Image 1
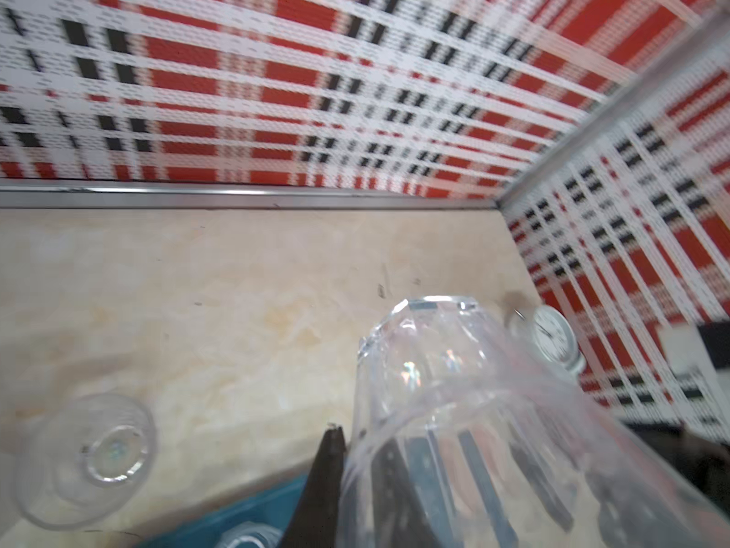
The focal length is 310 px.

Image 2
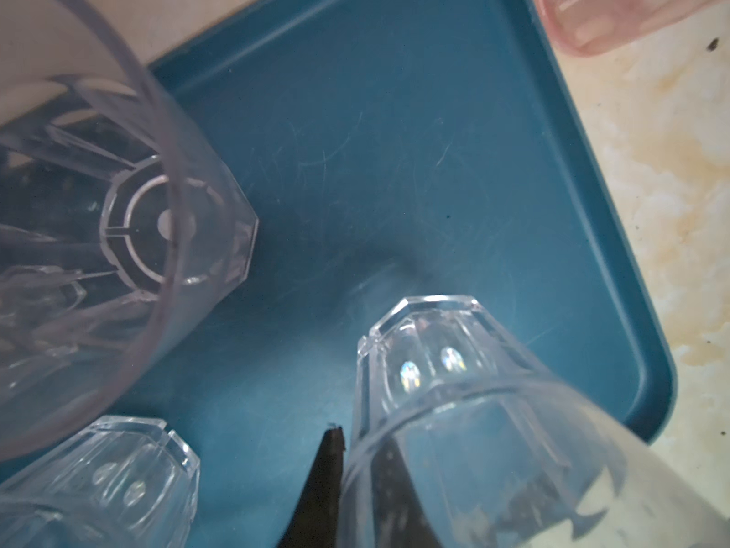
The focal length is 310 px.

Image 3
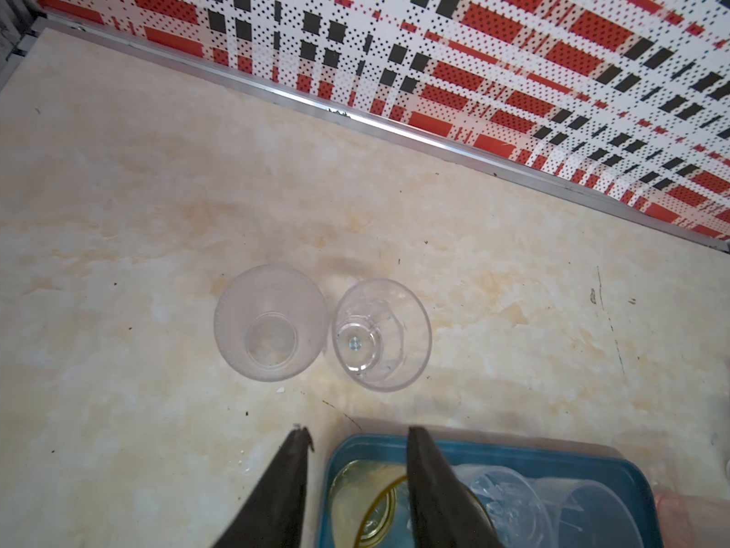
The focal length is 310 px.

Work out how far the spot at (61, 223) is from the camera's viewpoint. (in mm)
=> 277
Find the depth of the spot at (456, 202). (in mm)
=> 431
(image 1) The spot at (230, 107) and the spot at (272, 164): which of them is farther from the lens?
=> spot at (272, 164)
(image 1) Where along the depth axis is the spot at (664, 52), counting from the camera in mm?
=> 492
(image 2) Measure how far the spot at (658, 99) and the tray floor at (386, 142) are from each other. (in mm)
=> 144
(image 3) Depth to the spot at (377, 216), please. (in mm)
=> 384
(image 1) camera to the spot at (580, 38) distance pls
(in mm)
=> 434
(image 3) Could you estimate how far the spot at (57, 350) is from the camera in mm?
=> 248
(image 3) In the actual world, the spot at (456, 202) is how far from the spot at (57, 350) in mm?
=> 450
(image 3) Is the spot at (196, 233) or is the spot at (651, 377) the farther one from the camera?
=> spot at (651, 377)
